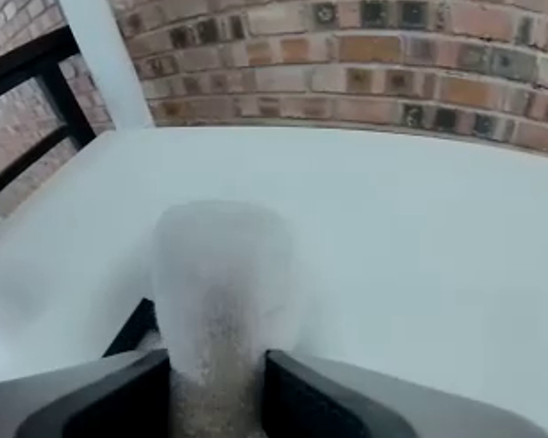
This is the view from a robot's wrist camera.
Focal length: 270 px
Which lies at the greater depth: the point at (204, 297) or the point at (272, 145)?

the point at (272, 145)

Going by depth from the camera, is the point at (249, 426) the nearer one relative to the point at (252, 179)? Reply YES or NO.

YES

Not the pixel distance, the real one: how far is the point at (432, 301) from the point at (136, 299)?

20.8 cm

